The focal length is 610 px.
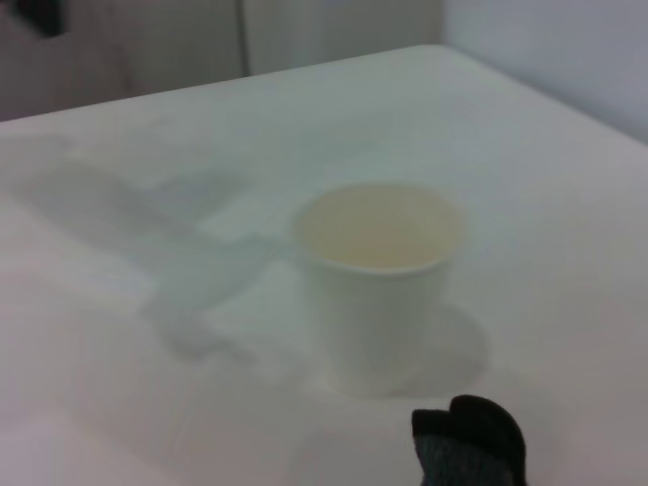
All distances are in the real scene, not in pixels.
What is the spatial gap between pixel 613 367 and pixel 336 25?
3.381 feet

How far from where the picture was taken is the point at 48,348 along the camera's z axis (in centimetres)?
33.7

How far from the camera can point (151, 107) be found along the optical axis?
60.5 centimetres

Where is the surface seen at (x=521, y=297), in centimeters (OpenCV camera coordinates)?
(11.4, 3.1, 36.7)

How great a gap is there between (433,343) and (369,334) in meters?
0.074

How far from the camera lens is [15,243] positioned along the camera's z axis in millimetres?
419

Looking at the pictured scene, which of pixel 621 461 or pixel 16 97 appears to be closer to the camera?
pixel 621 461

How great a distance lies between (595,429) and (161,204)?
323 mm

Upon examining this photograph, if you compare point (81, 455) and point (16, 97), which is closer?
point (81, 455)

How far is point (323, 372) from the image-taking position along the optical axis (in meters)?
0.320

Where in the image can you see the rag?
[471, 440]

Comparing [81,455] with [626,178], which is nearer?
[81,455]

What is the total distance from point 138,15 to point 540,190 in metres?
1.374

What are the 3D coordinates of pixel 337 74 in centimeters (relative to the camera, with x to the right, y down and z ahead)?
(0.7, -18.6, 67.2)

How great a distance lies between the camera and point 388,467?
10.80 inches

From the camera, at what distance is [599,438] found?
286 mm

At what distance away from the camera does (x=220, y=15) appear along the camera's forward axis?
1594 mm

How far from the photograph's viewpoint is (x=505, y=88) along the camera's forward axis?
0.626 m
